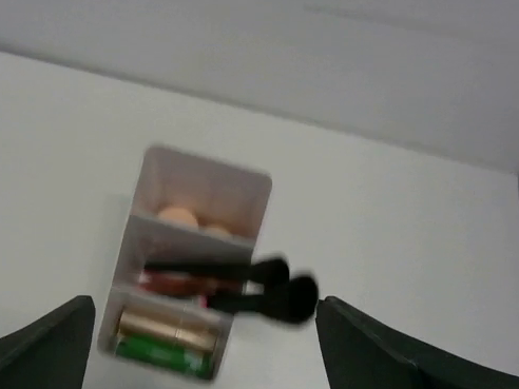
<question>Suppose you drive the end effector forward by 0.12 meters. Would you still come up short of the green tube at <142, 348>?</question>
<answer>no</answer>
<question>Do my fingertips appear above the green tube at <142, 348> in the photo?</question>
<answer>Yes.</answer>
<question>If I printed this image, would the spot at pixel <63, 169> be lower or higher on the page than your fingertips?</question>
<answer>In the image, the spot at pixel <63, 169> appears higher than the fingertips.</answer>
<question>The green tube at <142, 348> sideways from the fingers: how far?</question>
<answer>Something like 1.9 inches left.</answer>
